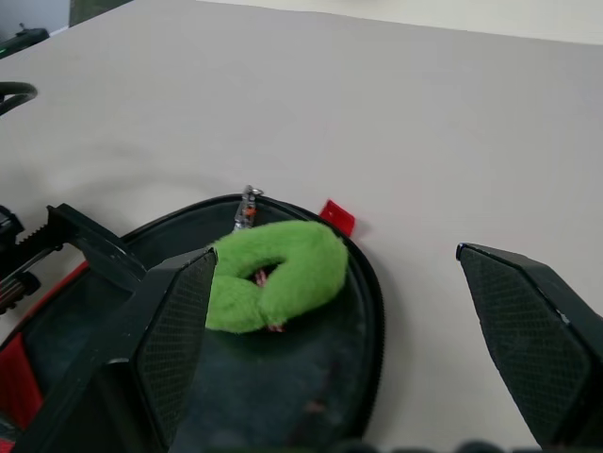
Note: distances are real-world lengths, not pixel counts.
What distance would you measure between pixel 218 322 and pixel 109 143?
26.3 centimetres

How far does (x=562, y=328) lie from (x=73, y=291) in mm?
247

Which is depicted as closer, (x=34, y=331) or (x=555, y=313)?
(x=555, y=313)

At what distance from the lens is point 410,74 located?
0.394 metres

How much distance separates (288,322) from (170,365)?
12.3 cm

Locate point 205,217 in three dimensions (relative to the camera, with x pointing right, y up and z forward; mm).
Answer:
(-61, 6, 252)

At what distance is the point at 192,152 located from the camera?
335 millimetres

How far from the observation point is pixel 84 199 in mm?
303

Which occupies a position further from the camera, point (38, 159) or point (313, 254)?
point (38, 159)

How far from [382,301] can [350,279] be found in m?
0.020

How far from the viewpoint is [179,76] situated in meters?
0.447

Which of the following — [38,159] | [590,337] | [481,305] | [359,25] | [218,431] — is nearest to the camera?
[590,337]

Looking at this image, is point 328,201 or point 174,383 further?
point 328,201

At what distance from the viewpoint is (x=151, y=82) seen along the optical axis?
0.446m

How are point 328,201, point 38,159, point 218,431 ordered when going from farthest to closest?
1. point 38,159
2. point 328,201
3. point 218,431

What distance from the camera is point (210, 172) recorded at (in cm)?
31.1

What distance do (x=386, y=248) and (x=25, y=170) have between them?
33.5 cm

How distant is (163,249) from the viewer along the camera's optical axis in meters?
0.233

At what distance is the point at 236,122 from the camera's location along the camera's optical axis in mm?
363

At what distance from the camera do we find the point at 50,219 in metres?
0.226

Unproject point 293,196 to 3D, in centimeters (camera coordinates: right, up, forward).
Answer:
(-0.2, 2.2, 27.9)

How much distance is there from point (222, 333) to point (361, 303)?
7.3 cm

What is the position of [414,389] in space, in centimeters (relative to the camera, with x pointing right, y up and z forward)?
(5.6, -7.8, 17.6)
